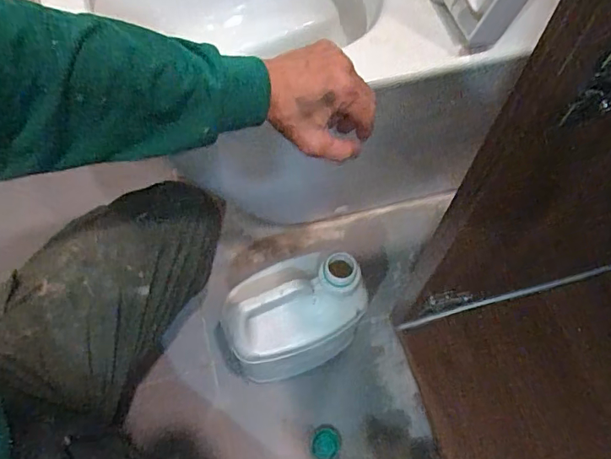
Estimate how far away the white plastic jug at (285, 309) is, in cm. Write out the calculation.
Edge pixels: (225, 340), (368, 292)
True size ≈ 20.1 cm
Apparent size = √((368 − 225)² + (340 − 292)²) = 151 px
Focal length ≈ 500 px
Depth = focal length × true size ÷ apparent size = 500 × 20.1 ÷ 151 = 66.6 cm
